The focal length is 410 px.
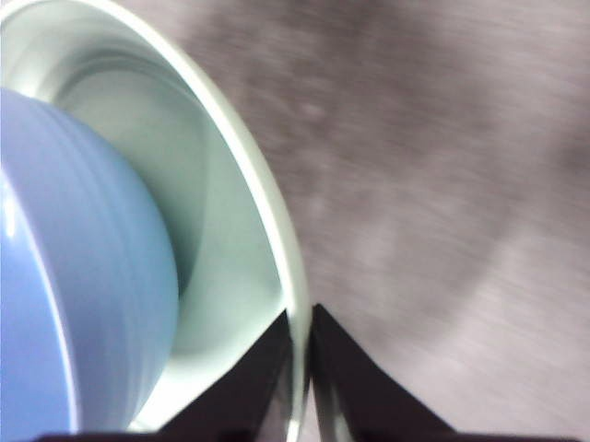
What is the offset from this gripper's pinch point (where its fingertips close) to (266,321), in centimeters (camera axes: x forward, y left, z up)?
(0.5, 1.2, -0.2)

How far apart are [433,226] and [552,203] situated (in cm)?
4.1

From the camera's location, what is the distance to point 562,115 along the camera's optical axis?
0.460 ft

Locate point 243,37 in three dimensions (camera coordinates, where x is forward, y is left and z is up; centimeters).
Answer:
(20.6, 2.9, 9.0)

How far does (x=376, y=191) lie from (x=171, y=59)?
102mm

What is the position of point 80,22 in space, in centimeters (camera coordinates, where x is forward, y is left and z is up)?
(12.5, 6.6, 5.9)

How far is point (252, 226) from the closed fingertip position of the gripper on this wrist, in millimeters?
32

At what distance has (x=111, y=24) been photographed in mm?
120

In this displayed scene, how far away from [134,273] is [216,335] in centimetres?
4.4

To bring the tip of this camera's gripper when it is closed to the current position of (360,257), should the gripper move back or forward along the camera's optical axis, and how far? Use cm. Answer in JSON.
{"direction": "forward", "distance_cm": 6.1}

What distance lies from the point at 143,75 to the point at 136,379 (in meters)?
0.091

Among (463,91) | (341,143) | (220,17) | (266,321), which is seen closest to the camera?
(266,321)

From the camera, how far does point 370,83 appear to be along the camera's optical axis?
0.571 feet

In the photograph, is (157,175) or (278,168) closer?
(157,175)

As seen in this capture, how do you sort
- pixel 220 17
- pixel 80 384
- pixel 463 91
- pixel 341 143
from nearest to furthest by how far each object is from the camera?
pixel 80 384 < pixel 463 91 < pixel 341 143 < pixel 220 17

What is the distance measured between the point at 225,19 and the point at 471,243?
160 millimetres

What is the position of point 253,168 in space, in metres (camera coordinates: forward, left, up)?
(0.098, 0.012, 0.012)

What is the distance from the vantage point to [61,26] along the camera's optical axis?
0.422ft

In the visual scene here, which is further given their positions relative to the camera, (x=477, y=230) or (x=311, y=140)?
(x=311, y=140)

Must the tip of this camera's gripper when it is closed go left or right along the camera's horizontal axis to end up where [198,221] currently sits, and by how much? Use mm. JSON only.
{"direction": "left", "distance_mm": 36}

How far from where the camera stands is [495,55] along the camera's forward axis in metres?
0.149

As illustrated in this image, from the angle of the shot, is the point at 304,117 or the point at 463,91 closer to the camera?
the point at 463,91

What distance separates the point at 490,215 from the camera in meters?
0.155

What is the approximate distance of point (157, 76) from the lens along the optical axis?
5.09 inches

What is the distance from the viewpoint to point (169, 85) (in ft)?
0.422

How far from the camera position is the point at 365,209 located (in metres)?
0.180
